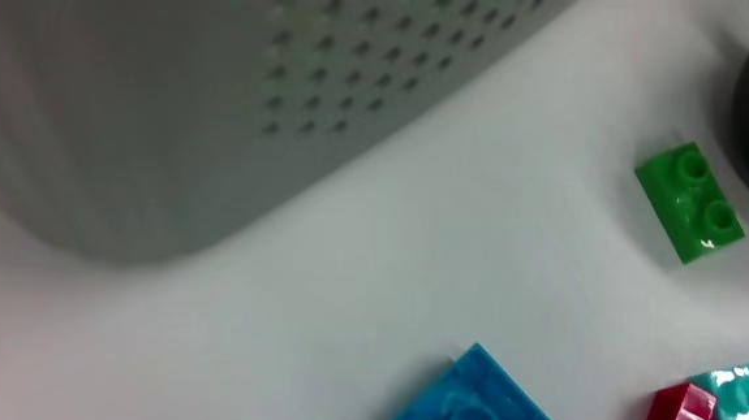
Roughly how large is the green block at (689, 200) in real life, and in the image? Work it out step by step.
True size ≈ 3.1 cm
Edge pixels: (664, 152), (715, 250)
Size in pixels = sqrt((715 - 664)^2 + (250 - 152)^2) = 110 px
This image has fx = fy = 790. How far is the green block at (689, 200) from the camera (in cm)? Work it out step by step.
Distance = focal length * true size / size in pixels = 790 * 3.1 / 110 = 22.3 cm
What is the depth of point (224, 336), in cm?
20.8
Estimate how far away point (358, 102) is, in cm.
17.5
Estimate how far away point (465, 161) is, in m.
0.231
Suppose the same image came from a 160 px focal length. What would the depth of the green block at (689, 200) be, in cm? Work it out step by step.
Distance = focal length * true size / size in pixels = 160 * 3.1 / 110 = 4.5 cm
